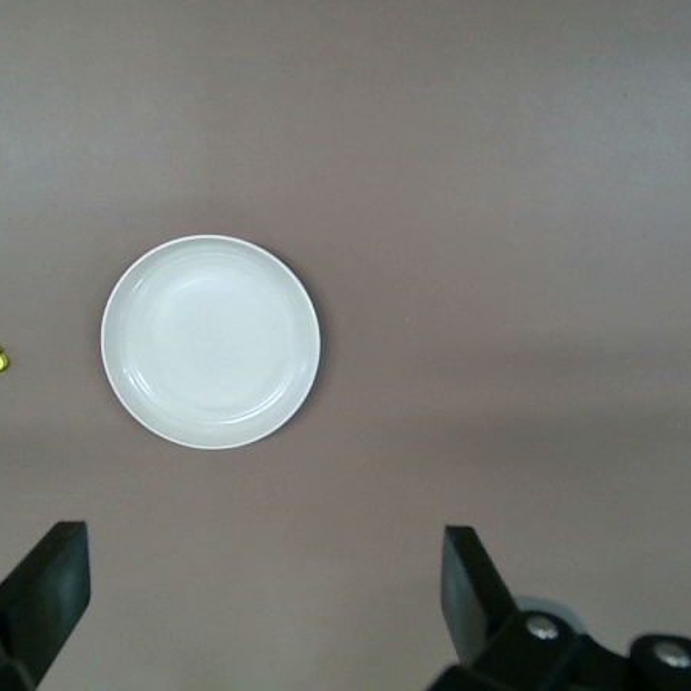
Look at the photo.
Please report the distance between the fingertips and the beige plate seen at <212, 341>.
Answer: That's about 0.410 m.
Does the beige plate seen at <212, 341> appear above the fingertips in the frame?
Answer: Yes.
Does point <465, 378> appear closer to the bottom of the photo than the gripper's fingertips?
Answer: No.
